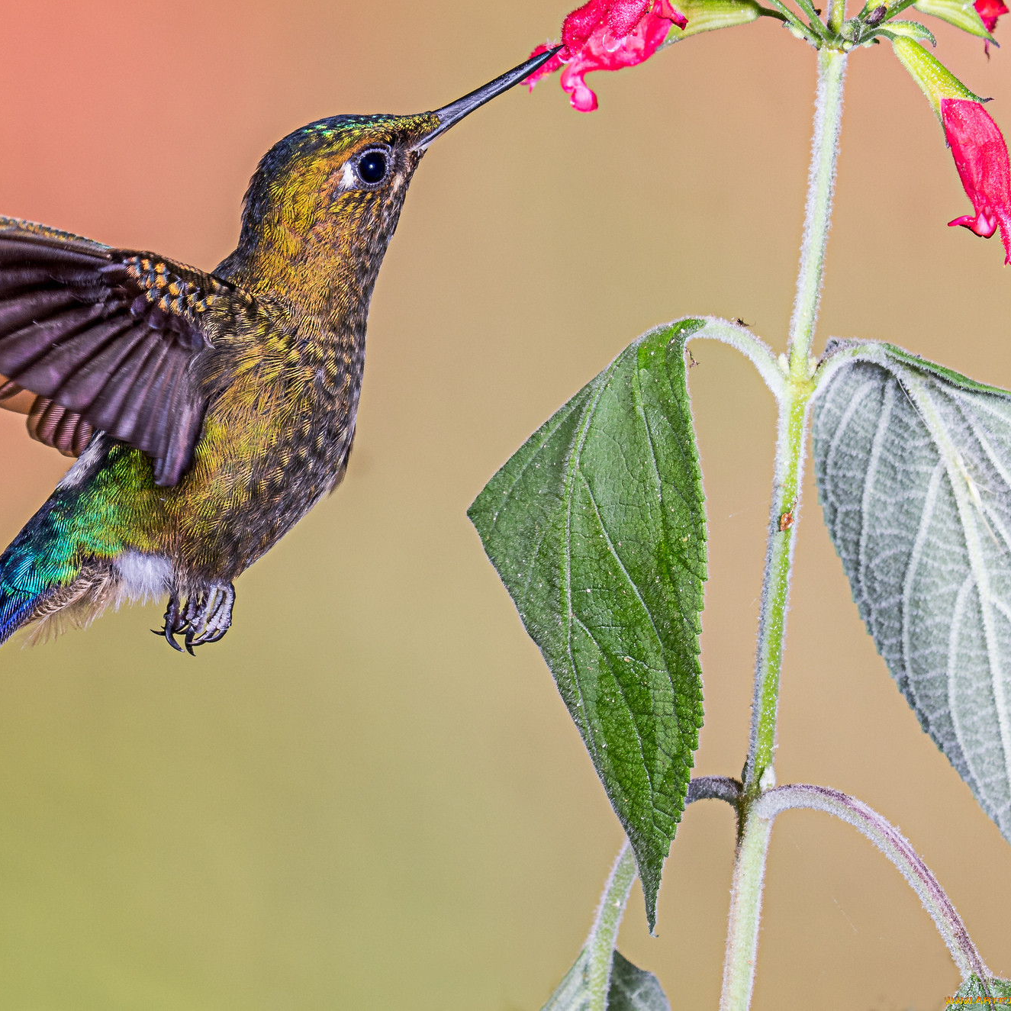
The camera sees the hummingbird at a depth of 218 mm.
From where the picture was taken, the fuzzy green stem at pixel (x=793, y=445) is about 204 mm away.
